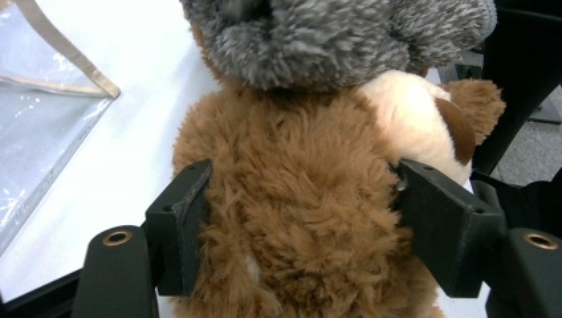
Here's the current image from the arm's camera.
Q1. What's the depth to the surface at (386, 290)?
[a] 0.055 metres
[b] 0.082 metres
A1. b

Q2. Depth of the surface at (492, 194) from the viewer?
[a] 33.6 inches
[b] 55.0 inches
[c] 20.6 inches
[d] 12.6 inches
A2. d

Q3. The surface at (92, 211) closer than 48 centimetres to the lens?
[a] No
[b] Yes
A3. b

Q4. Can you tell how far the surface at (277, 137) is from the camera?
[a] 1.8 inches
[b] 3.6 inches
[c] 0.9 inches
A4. b

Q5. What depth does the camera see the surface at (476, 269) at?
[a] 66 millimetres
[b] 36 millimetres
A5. a

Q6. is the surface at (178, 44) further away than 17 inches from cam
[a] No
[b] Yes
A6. a

